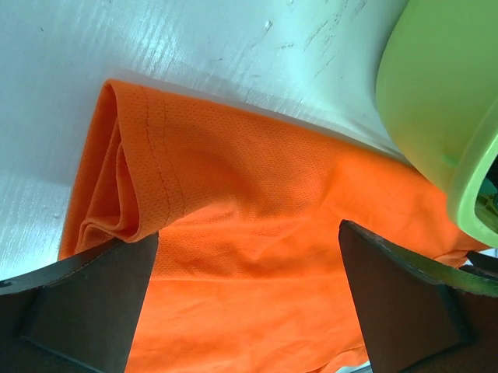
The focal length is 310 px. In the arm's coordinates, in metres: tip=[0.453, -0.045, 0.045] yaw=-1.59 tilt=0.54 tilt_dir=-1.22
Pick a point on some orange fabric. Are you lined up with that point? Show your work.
Orange fabric: pixel (246, 193)
Spot straight below the gripper: (242, 220)
Gap right in the image ≈ 0.005 m
Gap up in the image ≈ 0.013 m
Image right, in the arm's axes = (cos(yaw), sin(yaw)) = (cos(-1.59), sin(-1.59)) = (-0.019, -1.000)
Image up, in the arm's axes = (-sin(yaw), cos(yaw)) = (1.000, -0.019)
Move = gap right × image right + gap up × image up = 0.005 × (-0.019, -1.000) + 0.013 × (1.000, -0.019) = (0.013, -0.005) m
Target = tip + move = (0.453, -0.045) + (0.013, -0.005) = (0.466, -0.050) m
Length of the move = √(0.013² + (-0.005)²) = 0.014 m
Lined up (within 0.02 m)? 0.014 < 0.02, so yes
